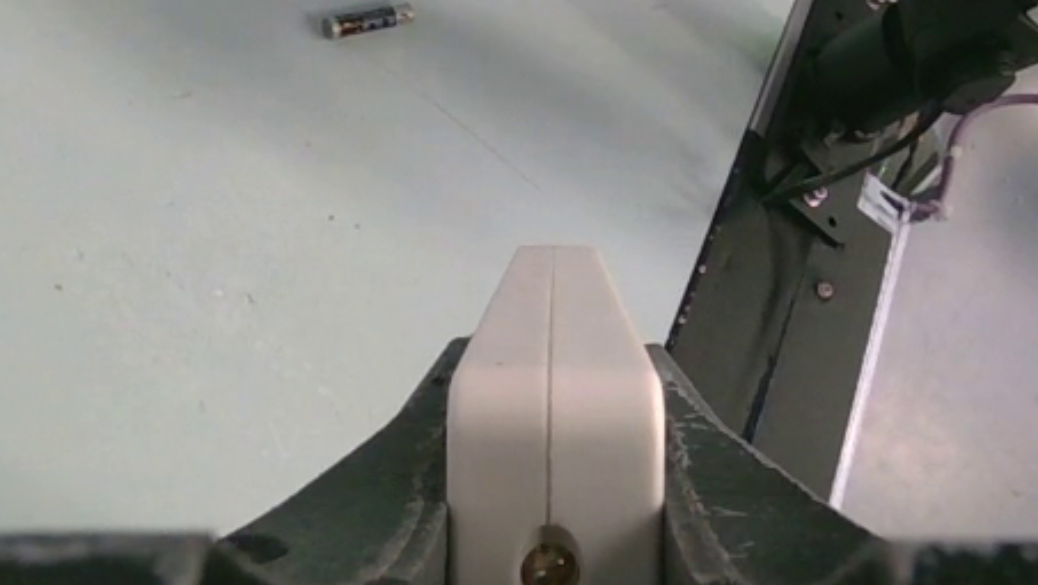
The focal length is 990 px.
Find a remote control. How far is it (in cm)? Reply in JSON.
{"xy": [555, 377], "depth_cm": 9.2}
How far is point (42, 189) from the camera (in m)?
0.35
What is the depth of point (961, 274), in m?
0.63
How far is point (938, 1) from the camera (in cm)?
49.9
